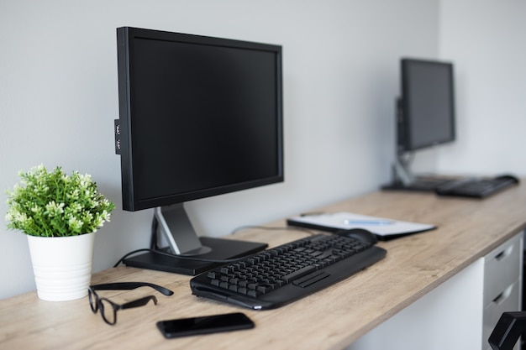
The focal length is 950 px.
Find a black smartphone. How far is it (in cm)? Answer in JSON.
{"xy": [204, 325], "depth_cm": 132.2}
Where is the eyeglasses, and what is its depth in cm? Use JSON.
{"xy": [113, 306], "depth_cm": 134.5}
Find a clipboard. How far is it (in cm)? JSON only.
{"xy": [359, 222], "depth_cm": 193.0}
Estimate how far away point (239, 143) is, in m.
1.705
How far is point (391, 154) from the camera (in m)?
2.575
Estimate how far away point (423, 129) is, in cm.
243.2
